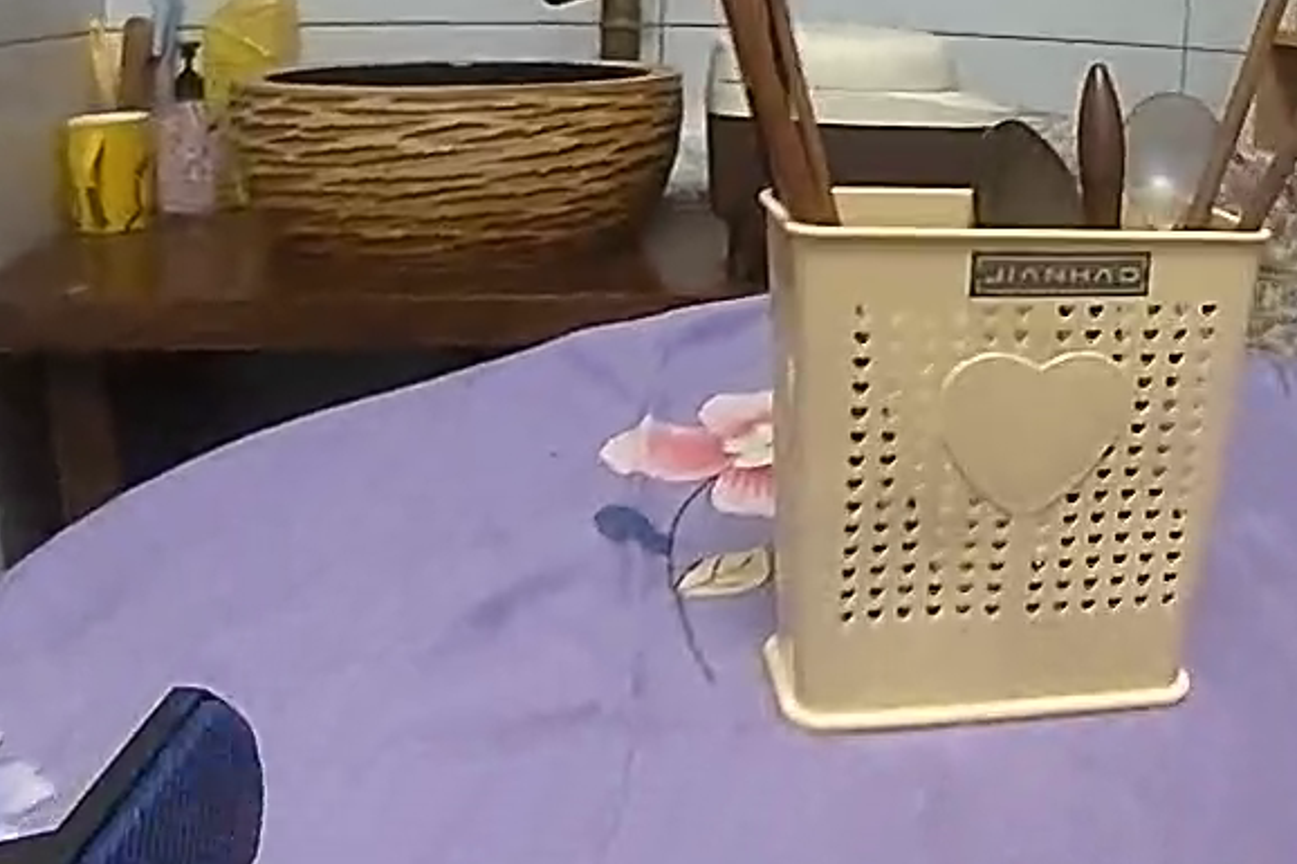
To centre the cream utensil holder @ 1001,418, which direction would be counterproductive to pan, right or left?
left
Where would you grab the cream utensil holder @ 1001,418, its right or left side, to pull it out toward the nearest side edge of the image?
right
